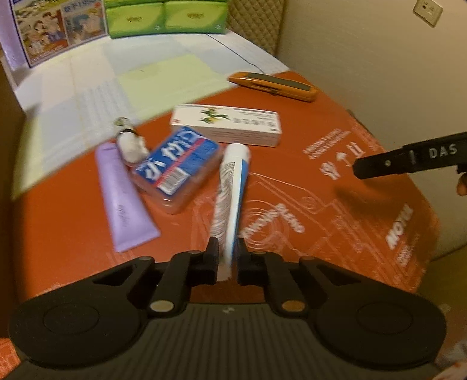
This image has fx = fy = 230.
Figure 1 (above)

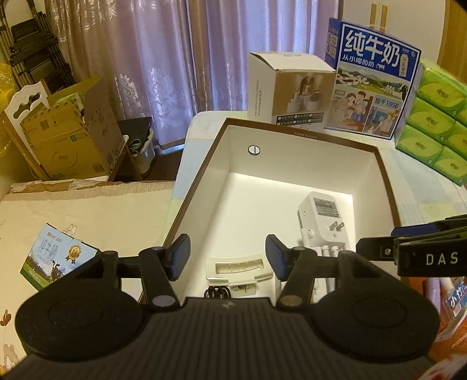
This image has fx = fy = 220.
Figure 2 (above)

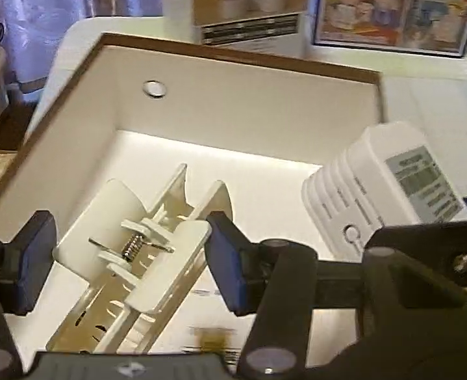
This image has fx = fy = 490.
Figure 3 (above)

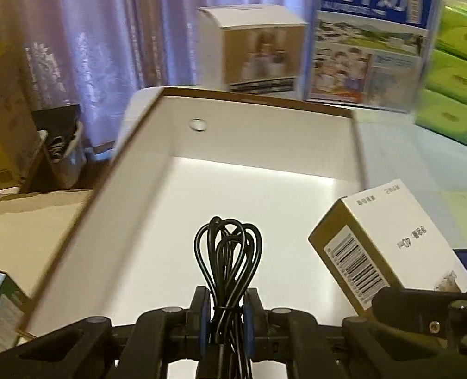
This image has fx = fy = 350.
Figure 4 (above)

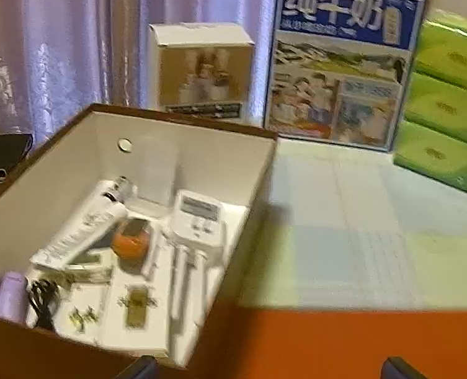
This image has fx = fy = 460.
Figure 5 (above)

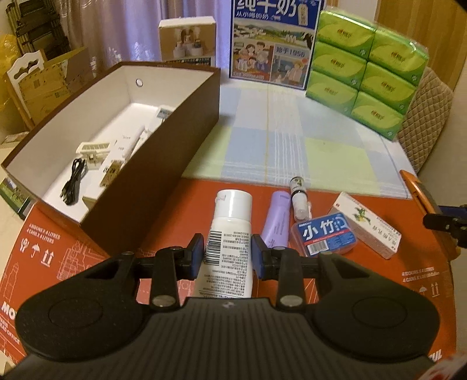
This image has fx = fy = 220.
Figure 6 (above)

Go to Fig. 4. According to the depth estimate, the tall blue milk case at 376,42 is 54cm from the camera.
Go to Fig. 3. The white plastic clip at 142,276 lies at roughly 15cm from the camera.
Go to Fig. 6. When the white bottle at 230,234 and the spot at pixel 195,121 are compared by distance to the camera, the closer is the white bottle at 230,234.
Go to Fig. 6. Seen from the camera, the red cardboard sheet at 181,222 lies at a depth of 29cm.
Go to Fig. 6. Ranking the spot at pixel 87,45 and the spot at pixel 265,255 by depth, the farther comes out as the spot at pixel 87,45.
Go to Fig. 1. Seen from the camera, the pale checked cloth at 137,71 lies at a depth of 32cm.
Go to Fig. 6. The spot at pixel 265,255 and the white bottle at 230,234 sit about 4cm from each other.
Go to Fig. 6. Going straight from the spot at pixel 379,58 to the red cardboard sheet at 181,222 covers 51cm.
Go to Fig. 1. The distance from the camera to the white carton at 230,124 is 25cm.
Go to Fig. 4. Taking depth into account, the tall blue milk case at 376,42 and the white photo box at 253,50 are 24cm apart.
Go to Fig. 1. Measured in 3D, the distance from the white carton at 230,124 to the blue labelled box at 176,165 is 8cm.
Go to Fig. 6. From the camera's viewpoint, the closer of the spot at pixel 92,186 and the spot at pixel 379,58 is the spot at pixel 92,186.
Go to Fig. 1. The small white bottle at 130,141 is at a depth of 20cm.
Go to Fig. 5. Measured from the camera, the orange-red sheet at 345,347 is 42cm away.
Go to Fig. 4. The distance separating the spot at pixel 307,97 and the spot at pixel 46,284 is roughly 55cm.
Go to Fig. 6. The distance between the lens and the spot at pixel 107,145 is 35cm.
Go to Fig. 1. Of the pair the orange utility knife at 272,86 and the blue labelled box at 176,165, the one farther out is the orange utility knife.
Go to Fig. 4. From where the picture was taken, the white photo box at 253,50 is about 47cm away.
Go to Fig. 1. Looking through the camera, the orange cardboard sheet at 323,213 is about 24cm away.
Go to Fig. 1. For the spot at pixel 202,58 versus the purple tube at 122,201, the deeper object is the spot at pixel 202,58.
